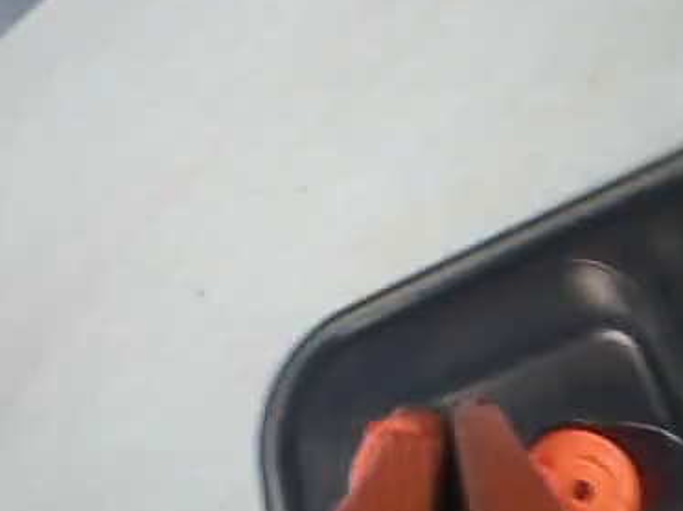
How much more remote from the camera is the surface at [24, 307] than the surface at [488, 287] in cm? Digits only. 17.7
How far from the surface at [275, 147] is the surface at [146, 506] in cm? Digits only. 16.6
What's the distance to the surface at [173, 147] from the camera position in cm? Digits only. 45.7
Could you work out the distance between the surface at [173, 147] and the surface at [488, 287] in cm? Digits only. 22.3
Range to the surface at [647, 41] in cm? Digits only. 35.7
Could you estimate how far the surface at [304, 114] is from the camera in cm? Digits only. 42.6
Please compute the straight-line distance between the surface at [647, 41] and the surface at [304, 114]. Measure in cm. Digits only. 15.9
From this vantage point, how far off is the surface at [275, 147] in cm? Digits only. 42.7
